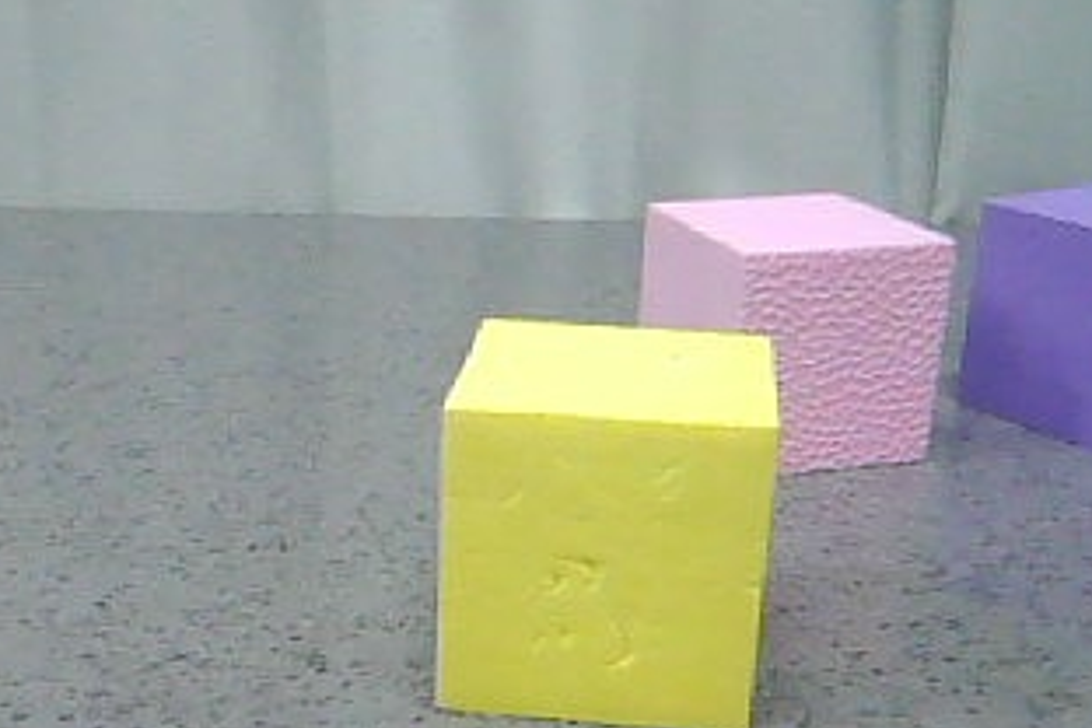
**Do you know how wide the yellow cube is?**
Approximately 59 mm.

